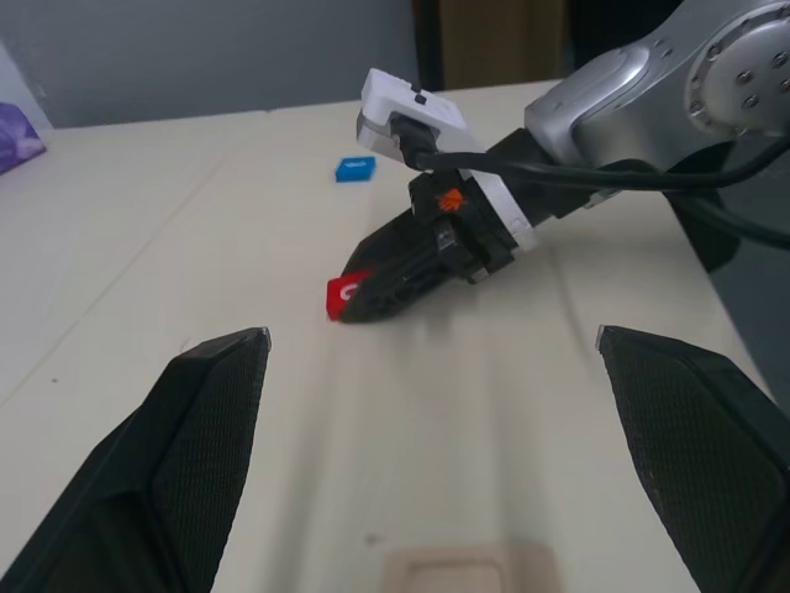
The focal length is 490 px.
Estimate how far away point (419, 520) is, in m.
0.194
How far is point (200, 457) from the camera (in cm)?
6.9
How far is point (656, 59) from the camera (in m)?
0.206
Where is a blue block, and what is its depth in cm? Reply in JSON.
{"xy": [354, 167], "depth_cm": 43.6}
